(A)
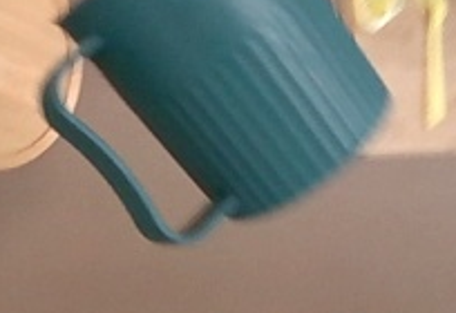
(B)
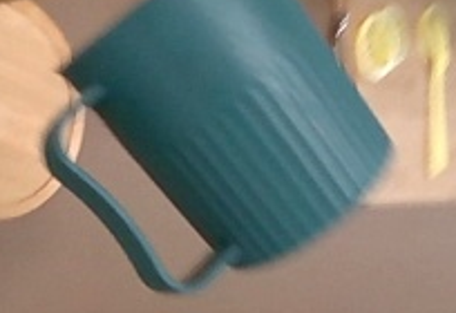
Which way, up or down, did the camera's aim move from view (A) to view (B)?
up

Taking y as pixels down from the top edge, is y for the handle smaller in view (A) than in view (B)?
yes

